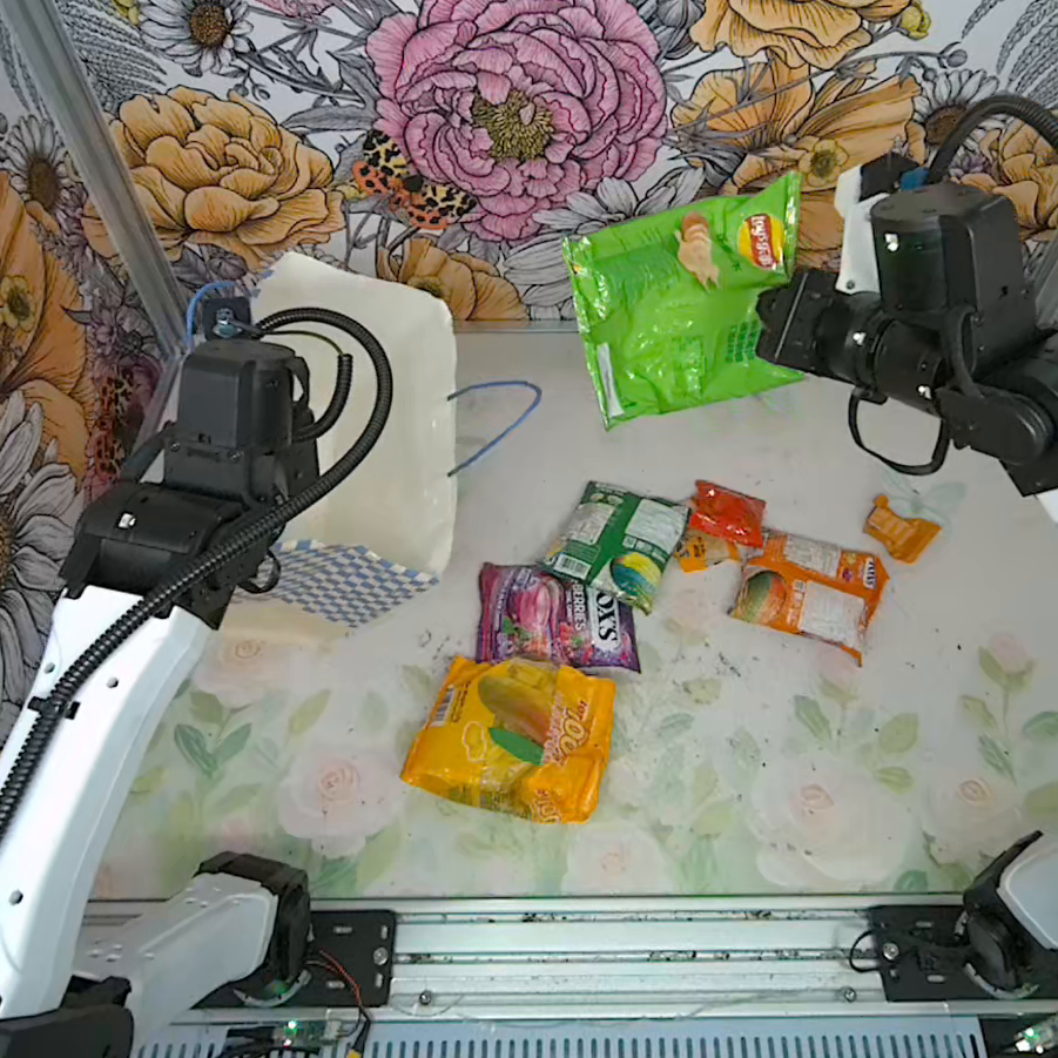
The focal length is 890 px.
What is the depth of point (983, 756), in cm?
87.1
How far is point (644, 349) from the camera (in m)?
0.736
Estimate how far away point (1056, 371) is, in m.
0.426
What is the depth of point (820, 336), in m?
0.572
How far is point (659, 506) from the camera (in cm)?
101.0
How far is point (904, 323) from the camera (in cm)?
48.3
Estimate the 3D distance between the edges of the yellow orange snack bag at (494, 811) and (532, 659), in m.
0.140
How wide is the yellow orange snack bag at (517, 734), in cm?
17.5
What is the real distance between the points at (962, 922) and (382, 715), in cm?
55.4
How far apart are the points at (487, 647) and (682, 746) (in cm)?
21.7
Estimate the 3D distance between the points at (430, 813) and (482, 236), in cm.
68.0
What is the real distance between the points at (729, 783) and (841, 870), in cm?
11.9
